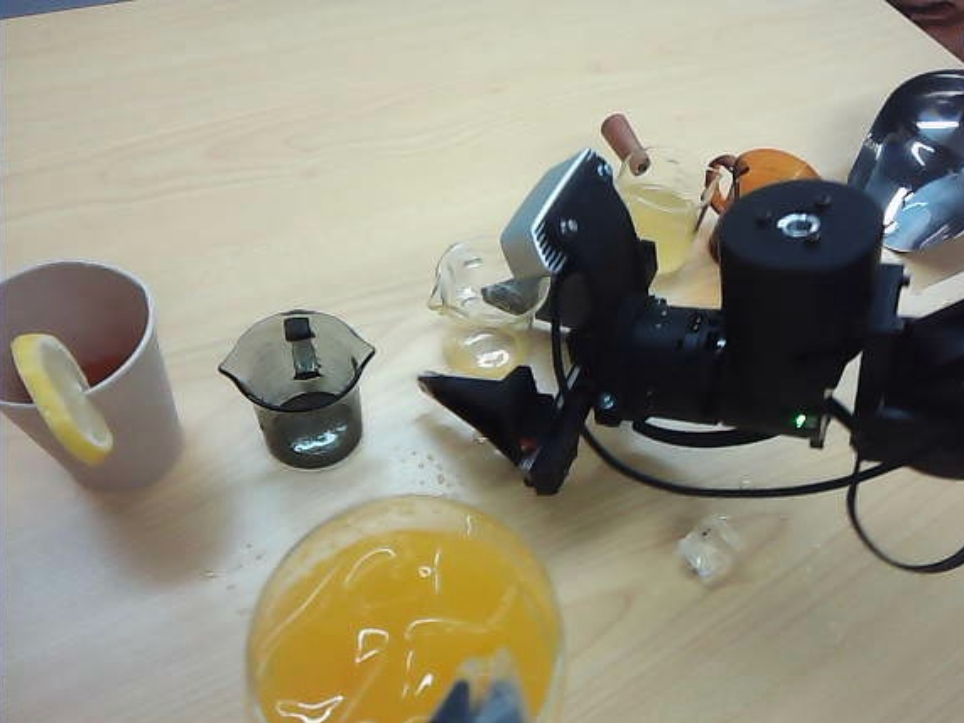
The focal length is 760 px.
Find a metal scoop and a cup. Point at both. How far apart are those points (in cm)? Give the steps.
Metal scoop: pixel (959, 142), depth: about 59.9 cm
Cup: pixel (92, 304), depth: about 34.7 cm
Difference in the image plane: about 54.8 cm
Depth difference = 59.9 - 34.7 = 25.2 cm
Straight-line distance = sqrt(difference in the image plane^2 + depth difference^2) = sqrt(54.8^2 + 25.2^2) = 60.3 cm
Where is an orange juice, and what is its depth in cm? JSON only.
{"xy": [370, 620], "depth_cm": 18.6}
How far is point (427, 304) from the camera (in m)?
0.47
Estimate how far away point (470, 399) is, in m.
0.37
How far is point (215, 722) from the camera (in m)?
0.33
